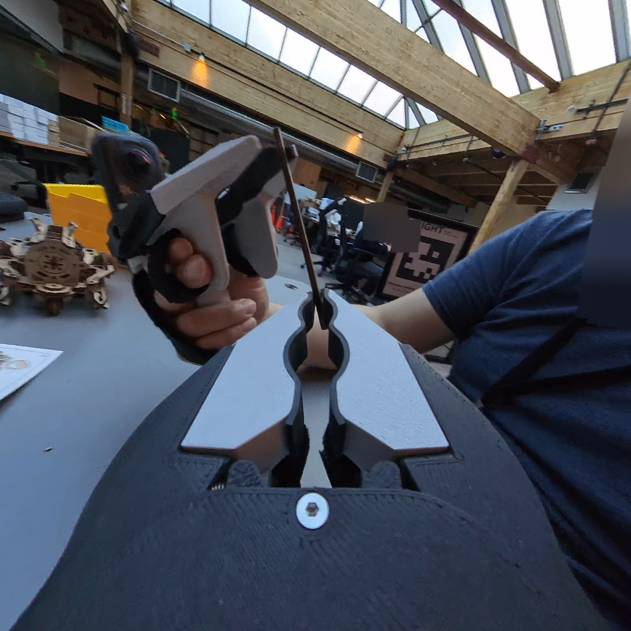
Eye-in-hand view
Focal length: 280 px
Q1. what is distance of point (514, 555) to the camera
In centimetres, please. Answer in a sentence.
A1. Seen from the camera, point (514, 555) lies at a depth of 4.6 cm.

Q2. what is distance of point (499, 310) to the camera
In centimetres, please. Answer in a sentence.
A2. Seen from the camera, point (499, 310) lies at a depth of 34.3 cm.

Q3. what is distance of point (24, 133) to the camera
In centimetres, please. Answer in a sentence.
A3. Seen from the camera, point (24, 133) lies at a depth of 231.8 cm.

Q4. what is distance of point (473, 390) to the camera
In centimetres, please. Answer in a sentence.
A4. Seen from the camera, point (473, 390) lies at a depth of 34.4 cm.

Q5. what is distance of point (345, 270) to the camera
In centimetres, please. Answer in a sentence.
A5. Seen from the camera, point (345, 270) lies at a depth of 317.7 cm.

Q6. what is distance of point (158, 383) to the camera
In centimetres, please. Answer in a sentence.
A6. Seen from the camera, point (158, 383) lies at a depth of 26.8 cm.

Q7. Tell me the distance between the camera and point (453, 33). In centimetres, please. Answer in a sentence.
A7. The camera is separated from point (453, 33) by 497.8 cm.

Q8. Find the real distance, not the image one, between point (345, 270) and point (514, 555). In centimetres, please. Answer in a sentence.
A8. A string stretched from point (345, 270) to point (514, 555) would measure 319.4 cm.

